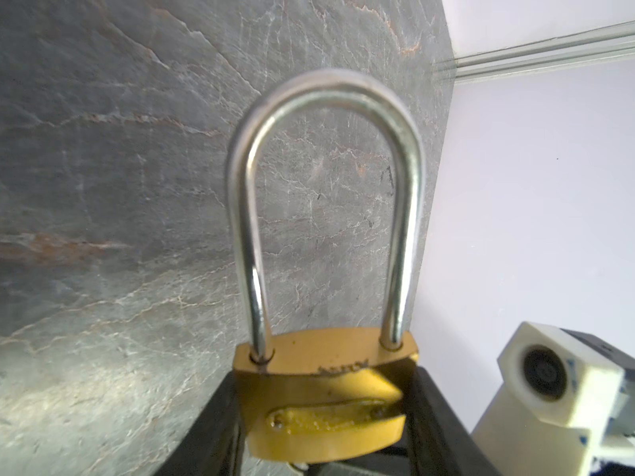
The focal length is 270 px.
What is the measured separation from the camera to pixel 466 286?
0.524 metres

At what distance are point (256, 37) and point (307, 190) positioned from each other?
99 mm

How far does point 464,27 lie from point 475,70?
94 millimetres

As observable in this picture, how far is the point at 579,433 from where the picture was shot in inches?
4.21

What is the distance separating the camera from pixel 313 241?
23.2 cm

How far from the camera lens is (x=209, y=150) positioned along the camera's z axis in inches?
5.71

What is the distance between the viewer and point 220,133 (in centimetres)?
14.8

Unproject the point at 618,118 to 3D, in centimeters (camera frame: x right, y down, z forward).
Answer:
(50.3, -18.6, 43.8)

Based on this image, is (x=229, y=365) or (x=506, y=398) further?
(x=229, y=365)

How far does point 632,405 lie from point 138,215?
0.712 feet

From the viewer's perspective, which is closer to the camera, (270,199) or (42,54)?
(42,54)

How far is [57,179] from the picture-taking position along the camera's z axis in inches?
3.93

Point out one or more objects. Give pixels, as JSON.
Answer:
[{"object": "shackle", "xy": [325, 94]}]

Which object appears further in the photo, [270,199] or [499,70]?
[499,70]

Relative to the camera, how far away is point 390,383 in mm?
81

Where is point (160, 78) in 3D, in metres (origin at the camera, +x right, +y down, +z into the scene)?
(-0.071, -0.068, 0.121)

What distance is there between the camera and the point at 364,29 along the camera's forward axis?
0.812 feet

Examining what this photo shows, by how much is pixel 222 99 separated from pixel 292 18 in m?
0.082
